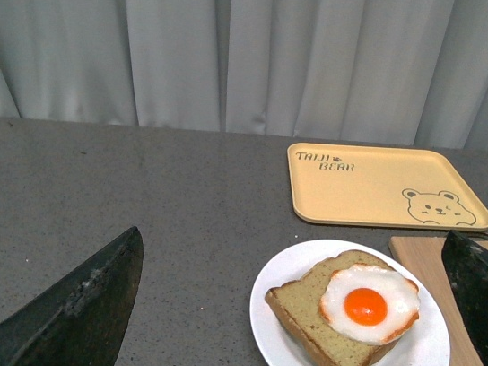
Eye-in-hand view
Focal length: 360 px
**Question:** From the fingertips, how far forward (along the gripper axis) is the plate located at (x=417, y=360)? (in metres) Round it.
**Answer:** 0.13 meters

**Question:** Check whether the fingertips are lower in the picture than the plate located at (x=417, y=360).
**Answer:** no

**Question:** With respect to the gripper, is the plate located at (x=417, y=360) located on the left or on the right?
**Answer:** right

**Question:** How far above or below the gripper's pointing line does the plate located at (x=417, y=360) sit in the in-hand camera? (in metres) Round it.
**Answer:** down: 0.25 meters

